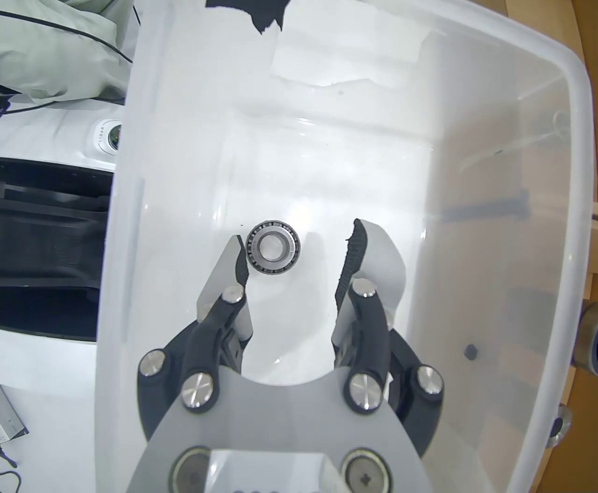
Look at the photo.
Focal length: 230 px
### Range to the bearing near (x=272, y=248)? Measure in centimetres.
16.2cm from the camera.

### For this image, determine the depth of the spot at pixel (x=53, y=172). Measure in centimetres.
About 38.1cm from the camera.

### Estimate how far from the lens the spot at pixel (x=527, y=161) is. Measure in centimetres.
The camera is 10.8cm from the spot at pixel (x=527, y=161).

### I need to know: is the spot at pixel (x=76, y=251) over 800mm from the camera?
no

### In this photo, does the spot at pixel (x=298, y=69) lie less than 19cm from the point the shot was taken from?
yes

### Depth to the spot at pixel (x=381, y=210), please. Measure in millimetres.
Approximately 177mm.

